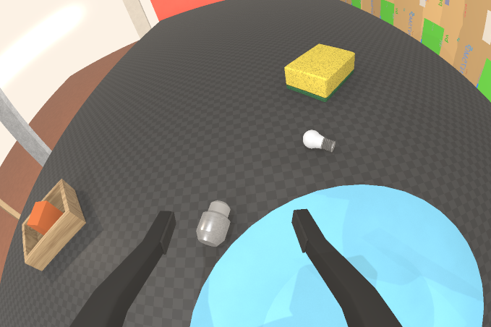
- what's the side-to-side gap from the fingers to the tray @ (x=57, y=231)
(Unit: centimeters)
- 21.7 cm to the left
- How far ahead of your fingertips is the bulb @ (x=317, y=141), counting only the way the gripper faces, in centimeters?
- roughly 8.5 cm
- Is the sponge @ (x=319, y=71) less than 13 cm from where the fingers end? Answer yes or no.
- no
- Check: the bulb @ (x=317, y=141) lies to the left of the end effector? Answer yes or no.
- no
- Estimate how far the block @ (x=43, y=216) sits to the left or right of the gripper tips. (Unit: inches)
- 9.8 in to the left
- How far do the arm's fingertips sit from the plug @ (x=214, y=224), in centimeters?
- roughly 3.9 cm
